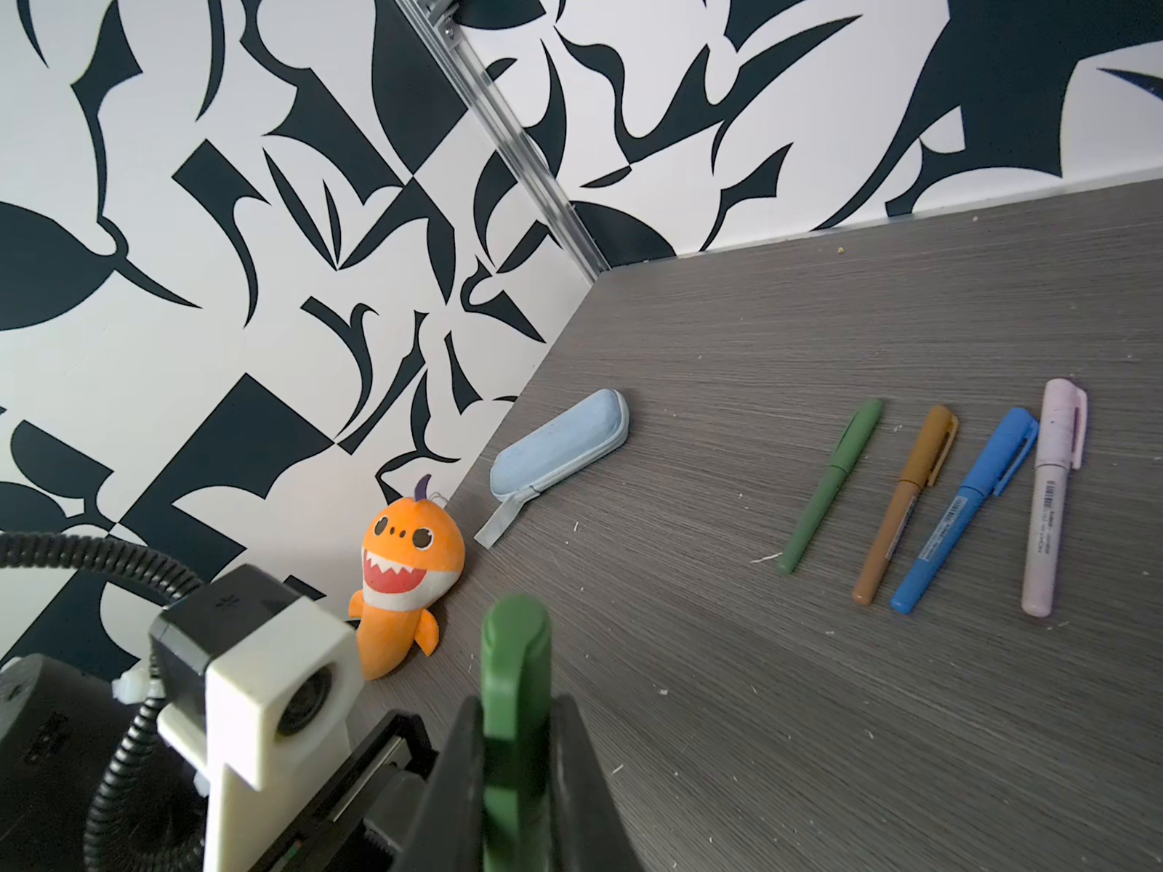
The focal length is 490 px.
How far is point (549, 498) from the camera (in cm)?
56.0
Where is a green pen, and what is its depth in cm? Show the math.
Pixel: (831, 483)
Edges: (781, 570), (877, 399)
Size in the image = √((877 - 781)² + (570 - 399)²) = 196 px
Physical size ≈ 14.0 cm
Depth = focal length × physical size / size in the image = 490 × 14.0 / 196 = 35.0 cm
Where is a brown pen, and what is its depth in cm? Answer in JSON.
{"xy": [907, 501], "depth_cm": 30.9}
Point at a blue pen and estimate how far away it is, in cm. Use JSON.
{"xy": [964, 511], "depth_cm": 28.7}
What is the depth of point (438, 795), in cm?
7.0
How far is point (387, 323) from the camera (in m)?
0.674
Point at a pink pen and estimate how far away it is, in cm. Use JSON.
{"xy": [1055, 490], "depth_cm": 26.5}
